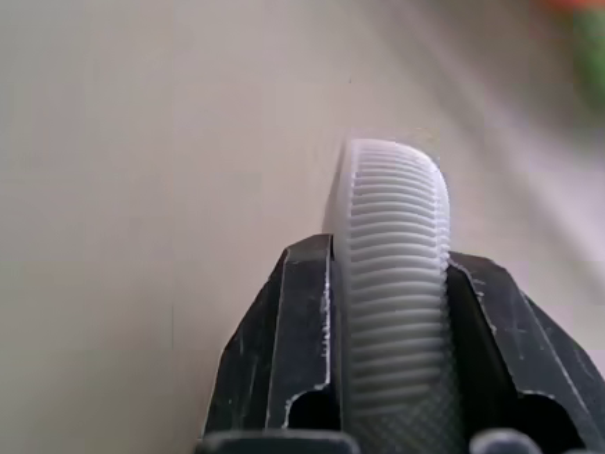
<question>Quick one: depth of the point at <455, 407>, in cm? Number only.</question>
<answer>7.0</answer>
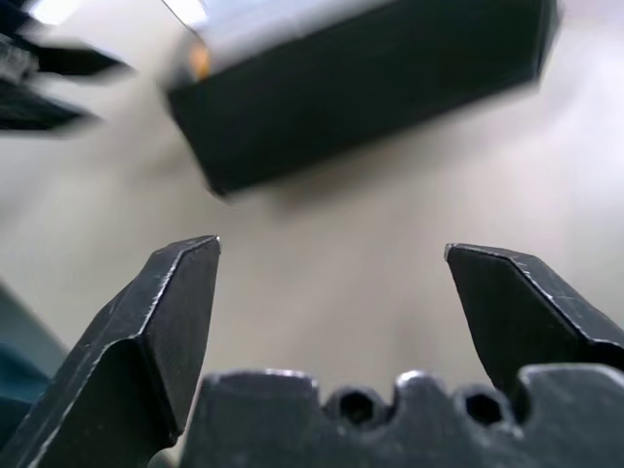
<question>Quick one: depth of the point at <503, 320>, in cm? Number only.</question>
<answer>7.6</answer>
